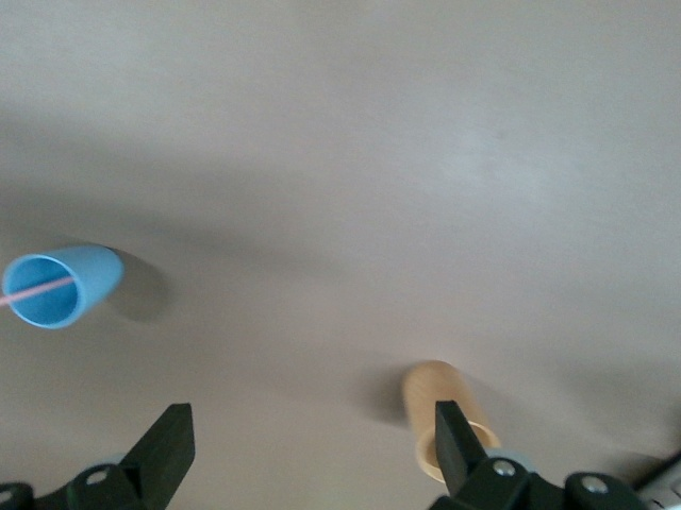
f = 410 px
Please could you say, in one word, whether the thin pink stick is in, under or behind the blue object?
In
Please compare the surface at (333, 140) and the surface at (308, 426) and say which is nearer to the camera. Answer in JSON.
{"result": "surface at (333, 140)"}
Estimate the distance that separates the brown cup @ (424, 394) and the surface at (447, 224). (Unit: cm) Answer in JSON.
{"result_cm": 20.1}
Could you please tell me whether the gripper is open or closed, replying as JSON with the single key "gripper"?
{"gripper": "open"}
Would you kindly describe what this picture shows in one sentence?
A blue cup with a thin pink stick in it and a tan cup are on a plain greyish surface, with the black fingers of a gripper at the bottom edge.
Estimate the camera's range to the surface at (447, 224). (Unit: cm) Answer in JSON.
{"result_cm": 49.4}
